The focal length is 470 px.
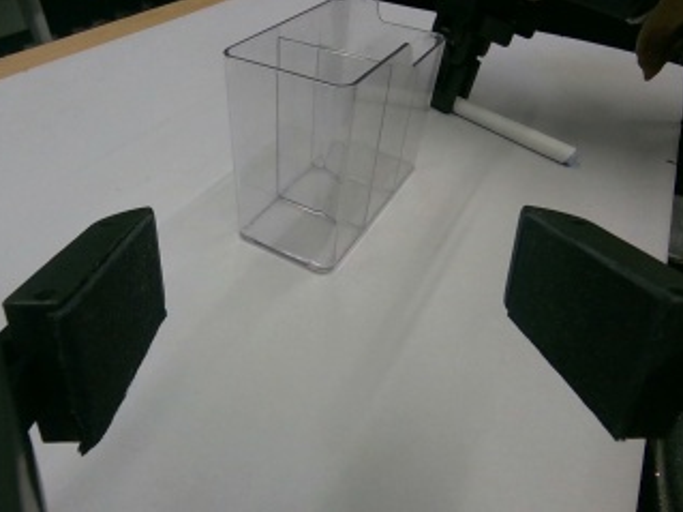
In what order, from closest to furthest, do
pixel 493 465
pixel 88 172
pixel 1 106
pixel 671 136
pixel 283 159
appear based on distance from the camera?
pixel 493 465, pixel 283 159, pixel 88 172, pixel 1 106, pixel 671 136

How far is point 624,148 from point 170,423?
14.55 inches

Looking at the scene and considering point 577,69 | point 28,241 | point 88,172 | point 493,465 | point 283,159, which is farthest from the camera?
point 577,69

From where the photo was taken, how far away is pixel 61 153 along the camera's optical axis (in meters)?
0.31

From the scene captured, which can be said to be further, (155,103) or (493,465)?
(155,103)

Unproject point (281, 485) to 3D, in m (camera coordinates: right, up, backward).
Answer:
(-0.022, -0.083, -0.167)

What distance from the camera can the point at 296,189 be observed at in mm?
218

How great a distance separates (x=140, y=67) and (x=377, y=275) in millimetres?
325

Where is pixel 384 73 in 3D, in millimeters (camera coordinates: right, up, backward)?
(18, 77, -199)

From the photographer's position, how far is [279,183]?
0.720 ft

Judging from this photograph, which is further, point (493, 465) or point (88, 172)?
point (88, 172)

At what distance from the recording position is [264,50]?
0.21 m

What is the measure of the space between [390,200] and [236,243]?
0.10 m

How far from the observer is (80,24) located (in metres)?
2.04

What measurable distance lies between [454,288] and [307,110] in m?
0.12

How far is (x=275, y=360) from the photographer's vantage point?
0.671ft

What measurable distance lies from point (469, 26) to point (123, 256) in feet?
1.11

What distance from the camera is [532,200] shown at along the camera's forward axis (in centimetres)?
31.1

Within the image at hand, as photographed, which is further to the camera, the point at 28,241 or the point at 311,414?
the point at 28,241

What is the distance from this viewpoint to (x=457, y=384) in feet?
0.67

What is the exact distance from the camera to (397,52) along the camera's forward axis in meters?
0.20

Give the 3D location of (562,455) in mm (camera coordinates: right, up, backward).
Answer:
(85, -77, -187)

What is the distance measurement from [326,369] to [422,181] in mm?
162
